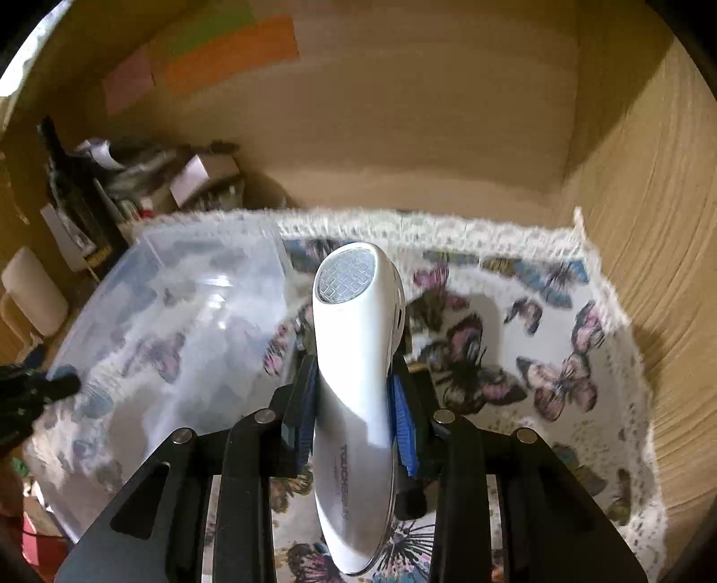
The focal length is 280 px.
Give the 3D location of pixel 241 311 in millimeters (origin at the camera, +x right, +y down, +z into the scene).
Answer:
(-99, 12, 237)

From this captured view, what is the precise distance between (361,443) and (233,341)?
0.16 m

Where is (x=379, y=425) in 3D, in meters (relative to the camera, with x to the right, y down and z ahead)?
(0.010, 0.047, 0.094)

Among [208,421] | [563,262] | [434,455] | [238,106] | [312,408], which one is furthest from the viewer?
[238,106]

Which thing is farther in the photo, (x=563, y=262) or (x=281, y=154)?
(x=281, y=154)

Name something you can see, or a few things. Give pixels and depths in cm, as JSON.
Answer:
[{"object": "white gadget", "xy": [353, 358], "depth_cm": 9.9}]

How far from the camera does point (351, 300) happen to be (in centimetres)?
10.3

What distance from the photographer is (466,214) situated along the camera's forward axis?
1.062 ft

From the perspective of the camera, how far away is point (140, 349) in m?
0.21

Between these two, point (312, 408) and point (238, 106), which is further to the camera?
point (238, 106)

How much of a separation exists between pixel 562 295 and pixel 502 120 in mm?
197

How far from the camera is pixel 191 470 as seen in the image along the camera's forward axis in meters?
0.05

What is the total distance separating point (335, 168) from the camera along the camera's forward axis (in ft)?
1.06

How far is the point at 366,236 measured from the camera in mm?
279

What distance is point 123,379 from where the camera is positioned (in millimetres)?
191

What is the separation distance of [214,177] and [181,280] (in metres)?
0.13

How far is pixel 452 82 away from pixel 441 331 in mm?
256

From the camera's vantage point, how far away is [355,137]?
0.29 m
